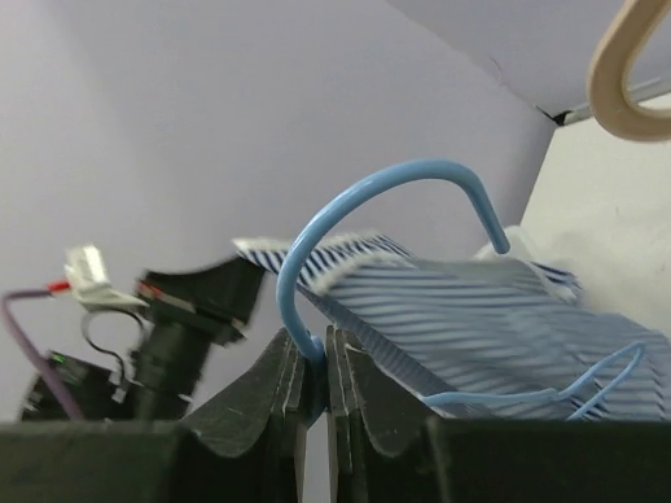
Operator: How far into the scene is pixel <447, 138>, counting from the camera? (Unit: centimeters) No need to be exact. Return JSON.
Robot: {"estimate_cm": 91}
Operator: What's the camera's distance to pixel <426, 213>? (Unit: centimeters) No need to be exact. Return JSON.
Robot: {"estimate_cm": 89}
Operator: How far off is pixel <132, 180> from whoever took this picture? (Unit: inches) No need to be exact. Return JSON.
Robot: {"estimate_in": 28}
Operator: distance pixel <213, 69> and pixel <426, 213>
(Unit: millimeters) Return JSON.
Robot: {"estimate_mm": 417}
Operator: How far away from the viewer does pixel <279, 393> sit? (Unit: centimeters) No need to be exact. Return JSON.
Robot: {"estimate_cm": 9}
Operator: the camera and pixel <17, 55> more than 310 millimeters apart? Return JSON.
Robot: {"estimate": true}
